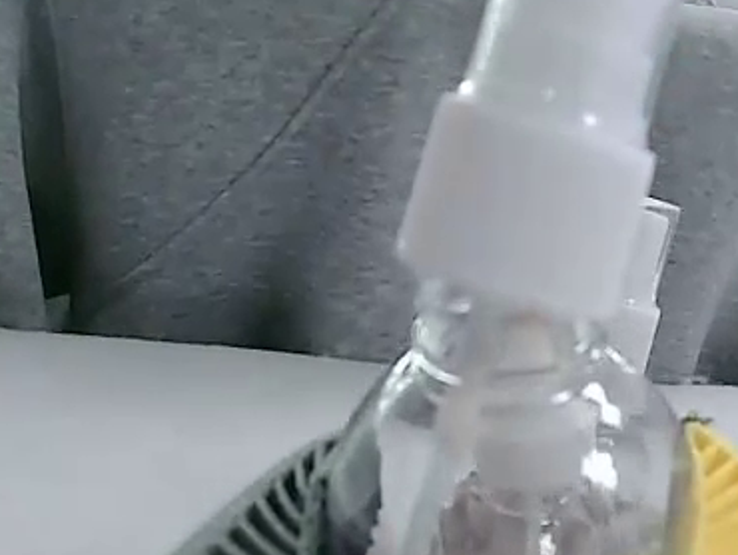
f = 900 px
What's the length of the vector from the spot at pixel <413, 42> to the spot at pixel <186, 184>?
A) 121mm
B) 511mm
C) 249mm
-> A) 121mm
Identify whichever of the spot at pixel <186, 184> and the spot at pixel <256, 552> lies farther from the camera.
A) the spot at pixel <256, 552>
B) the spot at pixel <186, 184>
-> B) the spot at pixel <186, 184>
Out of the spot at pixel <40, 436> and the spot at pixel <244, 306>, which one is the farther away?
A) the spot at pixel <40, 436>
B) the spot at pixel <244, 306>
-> B) the spot at pixel <244, 306>
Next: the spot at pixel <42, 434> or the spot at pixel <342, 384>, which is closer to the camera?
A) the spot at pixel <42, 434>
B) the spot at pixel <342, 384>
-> A) the spot at pixel <42, 434>
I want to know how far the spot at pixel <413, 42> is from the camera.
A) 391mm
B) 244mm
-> A) 391mm
